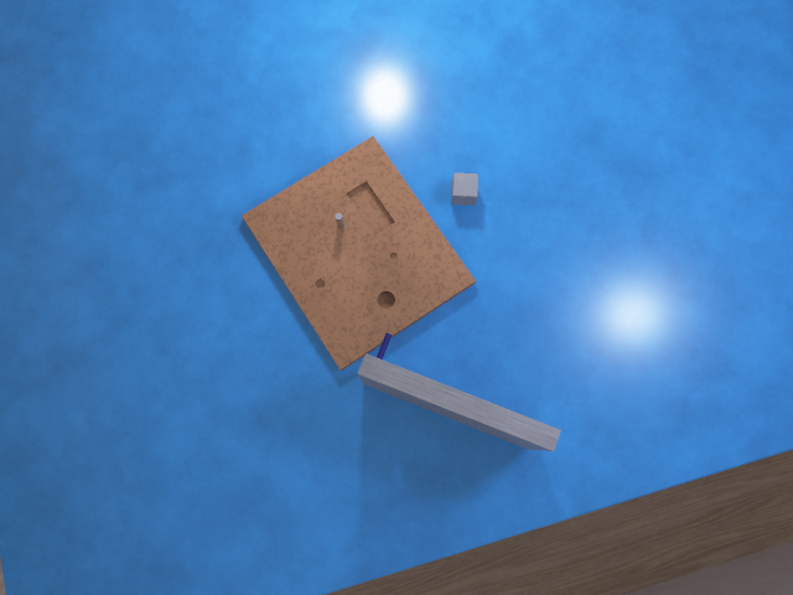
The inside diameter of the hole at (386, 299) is 0.020 m.
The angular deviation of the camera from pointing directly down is 13 deg.
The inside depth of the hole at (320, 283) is 0.005 m.
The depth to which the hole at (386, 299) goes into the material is 0.010 m.
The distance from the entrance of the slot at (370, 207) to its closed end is 0.007 m.
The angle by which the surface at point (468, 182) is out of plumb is 90 deg.
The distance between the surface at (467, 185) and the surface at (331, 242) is 0.171 m.
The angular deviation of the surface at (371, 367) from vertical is 90 deg.
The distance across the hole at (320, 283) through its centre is 0.011 m.
